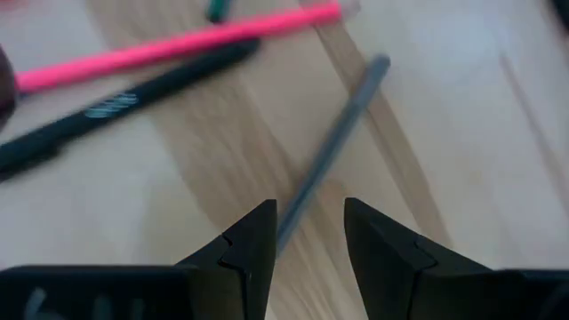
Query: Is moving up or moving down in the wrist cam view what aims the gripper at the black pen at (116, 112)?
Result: Go up.
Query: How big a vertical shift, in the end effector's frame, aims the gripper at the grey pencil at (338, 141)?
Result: Estimate: 0.016 m up.
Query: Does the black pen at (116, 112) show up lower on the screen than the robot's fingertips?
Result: No.
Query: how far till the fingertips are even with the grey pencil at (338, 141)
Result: Roughly 0.041 m.
